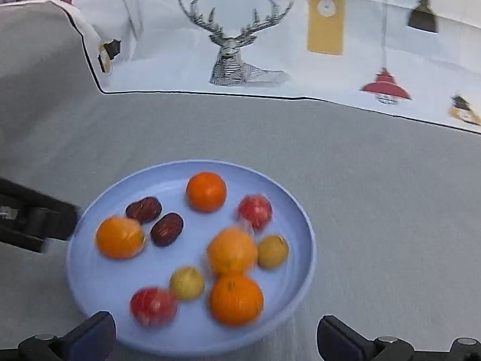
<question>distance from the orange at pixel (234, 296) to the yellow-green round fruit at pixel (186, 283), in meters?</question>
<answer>about 0.037 meters</answer>
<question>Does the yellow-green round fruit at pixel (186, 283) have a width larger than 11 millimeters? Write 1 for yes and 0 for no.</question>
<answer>1</answer>
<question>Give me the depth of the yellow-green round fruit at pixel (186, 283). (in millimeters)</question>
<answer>about 256 millimeters</answer>
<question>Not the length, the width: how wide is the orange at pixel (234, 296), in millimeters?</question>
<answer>about 38 millimeters</answer>
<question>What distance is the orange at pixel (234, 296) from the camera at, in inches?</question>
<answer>about 9.5 inches</answer>
